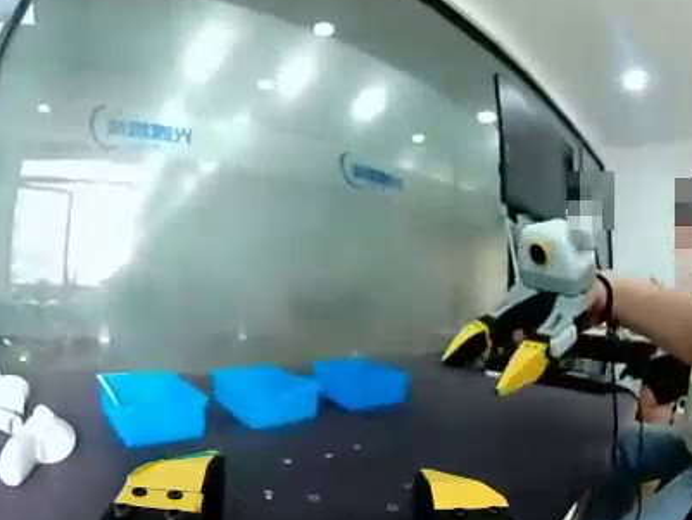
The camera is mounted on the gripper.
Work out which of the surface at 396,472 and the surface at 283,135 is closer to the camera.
the surface at 396,472

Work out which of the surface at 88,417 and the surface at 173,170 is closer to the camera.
the surface at 88,417

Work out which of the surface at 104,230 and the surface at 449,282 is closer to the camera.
the surface at 104,230

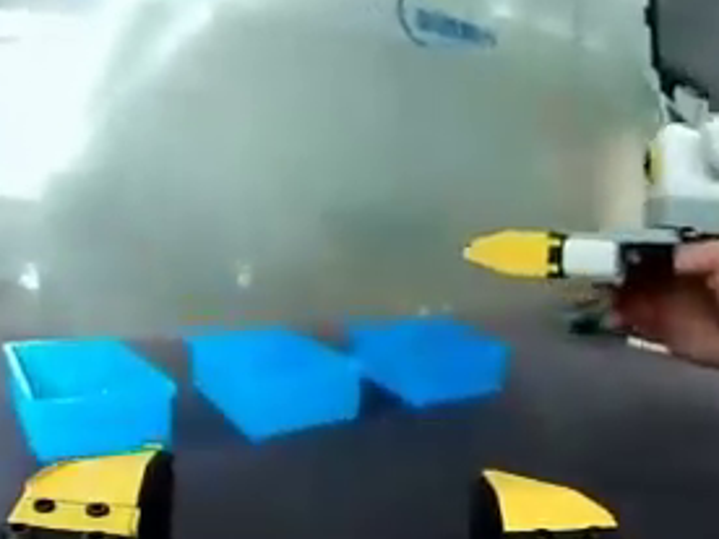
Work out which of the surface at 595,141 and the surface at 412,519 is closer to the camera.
the surface at 412,519

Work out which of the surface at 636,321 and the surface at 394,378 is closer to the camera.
the surface at 636,321

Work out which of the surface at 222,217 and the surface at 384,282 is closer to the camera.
the surface at 222,217

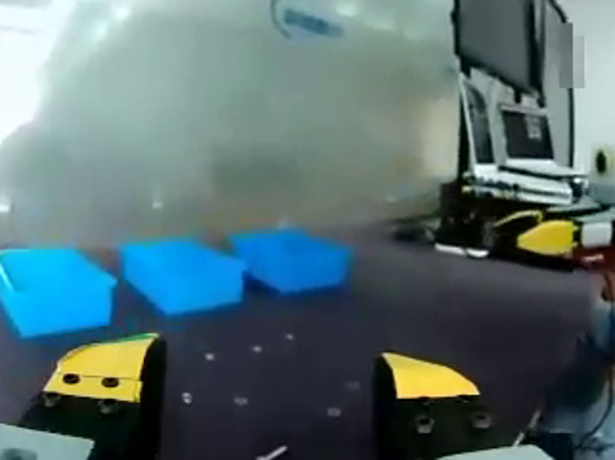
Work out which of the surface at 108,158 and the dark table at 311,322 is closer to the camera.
the dark table at 311,322

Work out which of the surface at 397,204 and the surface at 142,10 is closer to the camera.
the surface at 142,10

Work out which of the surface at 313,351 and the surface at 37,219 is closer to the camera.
the surface at 313,351

